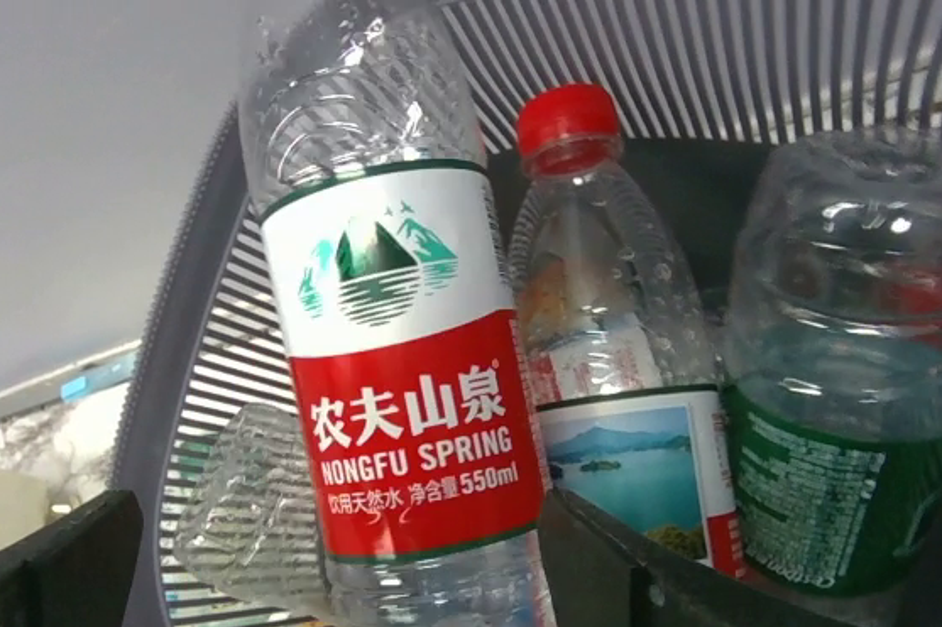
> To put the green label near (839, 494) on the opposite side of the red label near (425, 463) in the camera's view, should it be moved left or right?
Left.
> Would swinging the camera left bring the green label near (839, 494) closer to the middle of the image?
No.
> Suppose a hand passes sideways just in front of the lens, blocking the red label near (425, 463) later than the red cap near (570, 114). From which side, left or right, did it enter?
Right.
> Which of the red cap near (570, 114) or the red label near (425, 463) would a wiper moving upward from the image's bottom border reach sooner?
The red label.
